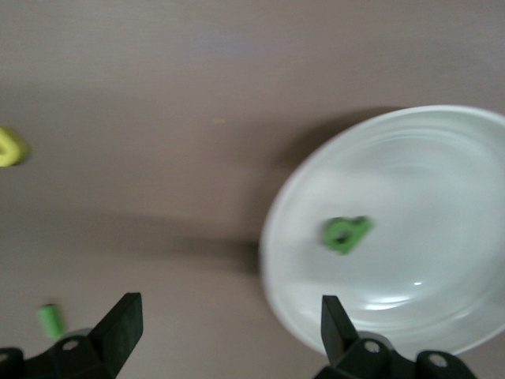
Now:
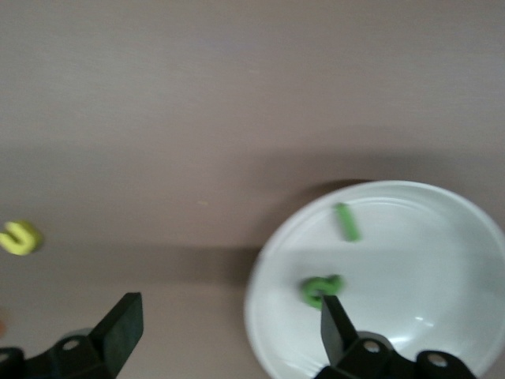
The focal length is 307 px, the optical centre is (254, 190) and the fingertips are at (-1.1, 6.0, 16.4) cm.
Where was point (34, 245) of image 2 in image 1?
[17, 159]
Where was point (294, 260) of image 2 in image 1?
[316, 201]
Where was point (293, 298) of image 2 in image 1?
[313, 242]
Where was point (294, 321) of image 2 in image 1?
[314, 267]
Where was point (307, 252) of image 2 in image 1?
[333, 189]
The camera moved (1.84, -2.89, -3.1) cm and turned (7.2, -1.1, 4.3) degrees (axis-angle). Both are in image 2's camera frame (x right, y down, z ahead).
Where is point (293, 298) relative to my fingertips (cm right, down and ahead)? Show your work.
Match in image 1: (313, 242)
Lens distortion: small
Without the rotation = (313, 242) rotated by (-7.2, 1.1, -4.3) degrees = (326, 278)
Parallax in x = 326 - 293 = 33 px
Pixels from centre = 326 - 254 = 72 px
Depth = (focal length * move right - pixels from centre * move ahead) / parallax = (307 * 1.84 - 72 * (-3.1)) / 33 = (564.88 - (-223.2)) / 33 = 788.08 / 33 = 23.9 cm
Right of the camera = (x - centre x) * depth / focal length = (293 - 254) * 23.9 / 307 = 3.0 cm
Down from the camera = (y - centre y) * depth / focal length = (298 - 190) * 23.9 / 307 = 8.4 cm
From the fingertips = (right, down, depth) - fingertips = (3.0, 8.4, 23.9) - (-1.1, 6.0, 16.4) = (4.1, 2.4, 7.5) cm
Would the fingertips close on that exact spot? no
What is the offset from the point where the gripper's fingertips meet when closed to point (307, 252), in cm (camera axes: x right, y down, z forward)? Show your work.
Match in image 1: (333, 189)
Lens distortion: small
Without the rotation = (333, 189) rotated by (-7.2, 1.1, -4.3) degrees = (341, 222)
Parallax in x = 341 - 307 = 34 px
Pixels from centre = 341 - 254 = 87 px
Depth = (focal length * move right - pixels from centre * move ahead) / parallax = (307 * 1.84 - 87 * (-3.1)) / 34 = (564.88 - (-269.7)) / 34 = 834.58 / 34 = 24.5 cm
Right of the camera = (x - centre x) * depth / focal length = (307 - 254) * 24.5 / 307 = 4.2 cm
Down from the camera = (y - centre y) * depth / focal length = (252 - 190) * 24.5 / 307 = 4.9 cm
From the fingertips = (right, down, depth) - fingertips = (4.2, 4.9, 24.5) - (-1.1, 6.0, 16.4) = (5.3, -1.1, 8.1) cm
Would the fingertips close on that exact spot? no
